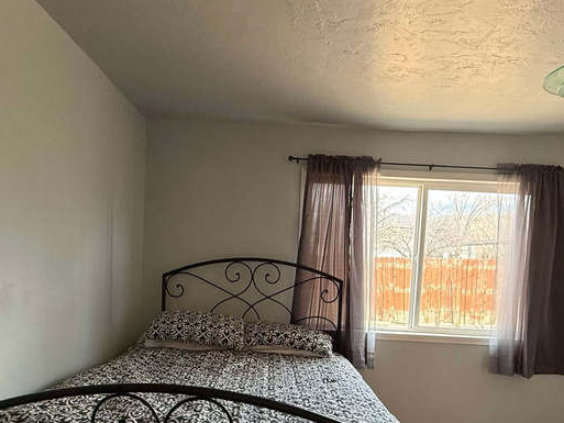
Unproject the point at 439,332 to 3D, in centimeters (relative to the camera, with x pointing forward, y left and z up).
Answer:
(375, -118, -92)

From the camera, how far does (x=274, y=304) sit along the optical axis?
3.71 metres

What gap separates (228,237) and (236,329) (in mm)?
804

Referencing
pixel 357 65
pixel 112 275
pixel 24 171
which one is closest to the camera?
pixel 24 171

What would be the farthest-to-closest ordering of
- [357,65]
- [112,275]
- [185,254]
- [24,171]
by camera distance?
[185,254] > [112,275] > [357,65] > [24,171]

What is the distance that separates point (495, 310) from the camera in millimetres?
3687

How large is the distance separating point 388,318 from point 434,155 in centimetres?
124

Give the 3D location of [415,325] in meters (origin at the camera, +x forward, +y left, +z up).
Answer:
(3.77, -1.00, -0.87)

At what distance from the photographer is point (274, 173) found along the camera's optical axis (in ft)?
12.5

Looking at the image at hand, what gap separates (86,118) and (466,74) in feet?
6.35

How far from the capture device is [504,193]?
3.78 meters

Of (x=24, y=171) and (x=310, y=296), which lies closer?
(x=24, y=171)

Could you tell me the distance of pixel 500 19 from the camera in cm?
214

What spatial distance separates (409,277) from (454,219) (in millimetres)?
538

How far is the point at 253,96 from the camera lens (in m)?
3.22

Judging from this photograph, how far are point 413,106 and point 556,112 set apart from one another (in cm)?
89

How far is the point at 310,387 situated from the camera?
2250 mm

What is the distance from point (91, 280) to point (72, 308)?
299mm

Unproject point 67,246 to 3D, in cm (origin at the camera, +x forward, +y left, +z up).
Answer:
(246, 102, -18)

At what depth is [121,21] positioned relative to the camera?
7.58 feet

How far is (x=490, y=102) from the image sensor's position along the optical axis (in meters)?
3.14

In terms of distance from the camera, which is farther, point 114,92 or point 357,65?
point 114,92

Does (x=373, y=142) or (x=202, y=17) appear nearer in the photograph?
(x=202, y=17)
